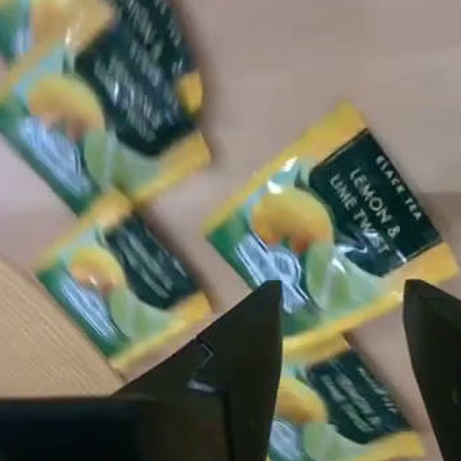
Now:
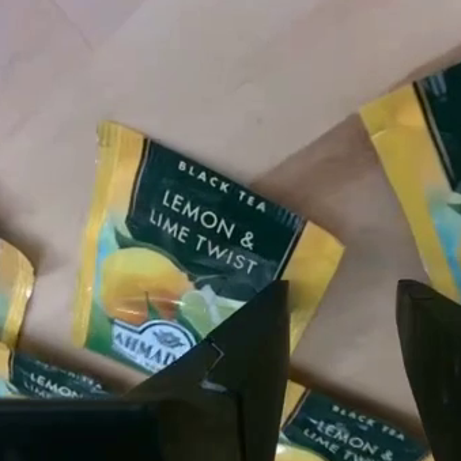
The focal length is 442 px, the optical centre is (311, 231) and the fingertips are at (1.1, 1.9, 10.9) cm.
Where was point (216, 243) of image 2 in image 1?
[370, 221]
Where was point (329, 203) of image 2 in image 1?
out of view
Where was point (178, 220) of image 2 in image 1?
[352, 192]
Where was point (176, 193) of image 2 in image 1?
[363, 174]
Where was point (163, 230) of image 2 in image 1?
[337, 193]
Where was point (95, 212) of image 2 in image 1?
[286, 155]
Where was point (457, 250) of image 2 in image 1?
out of view
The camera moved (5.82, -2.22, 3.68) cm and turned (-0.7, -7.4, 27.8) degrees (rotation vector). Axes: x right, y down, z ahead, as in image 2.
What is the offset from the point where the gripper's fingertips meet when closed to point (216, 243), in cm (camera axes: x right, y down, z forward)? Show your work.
Match in image 1: (370, 221)
Lens distortion: small
With the camera's turn undone = (370, 221) rotated by (0.7, 7.4, -27.8) degrees = (414, 175)
Parallax in x = 414 - 216 = 198 px
Pixels from centre = 414 - 311 = 103 px
Depth = (focal length · move right - pixels from centre · move ahead) / parallax = (442 · 5.82 - 103 · 3.68) / 198 = (2572.44 - 379.04) / 198 = 2193.4 / 198 = 11.1 cm
Right of the camera = (x - centre x) · depth / focal length = (216 - 311) · 11.1 / 442 = -2.4 cm
Down from the camera = (y - centre y) · depth / focal length = (243 - 231) · 11.1 / 442 = 0.3 cm
Offset = (right, down, depth) - fingertips = (-2.4, 0.3, 11.1) - (1.1, 1.9, 10.9) = (-3.5, -1.6, 0.2) cm
If I closed now, would that point be between the fingertips? maybe
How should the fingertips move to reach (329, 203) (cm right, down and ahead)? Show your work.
Match in image 1: out of view, so can't triangulate
Depth ≈ 10.7 cm
Right of the camera = (x - centre x) · depth / focal length = (329 - 311) · 10.7 / 442 = 0.4 cm
Down from the camera = (y - centre y) · depth / focal length = (203 - 231) · 10.7 / 442 = -0.7 cm
Offset = (right, down, depth) - fingertips = (0.4, -0.7, 10.7) - (1.1, 1.9, 10.9) = (-0.7, -2.6, -0.2) cm
If I closed now, would that point be between the fingertips? no
